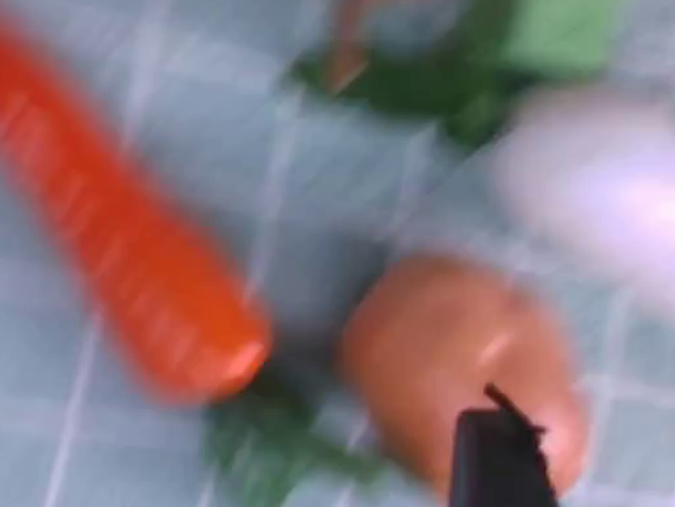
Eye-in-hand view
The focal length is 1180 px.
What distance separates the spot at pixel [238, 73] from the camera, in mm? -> 344 millimeters
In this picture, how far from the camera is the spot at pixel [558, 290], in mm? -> 410 millimeters
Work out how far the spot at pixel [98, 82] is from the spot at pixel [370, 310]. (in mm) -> 101 millimeters
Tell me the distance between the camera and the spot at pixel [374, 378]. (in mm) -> 337 millimeters
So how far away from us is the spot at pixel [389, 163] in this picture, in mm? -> 372 millimeters
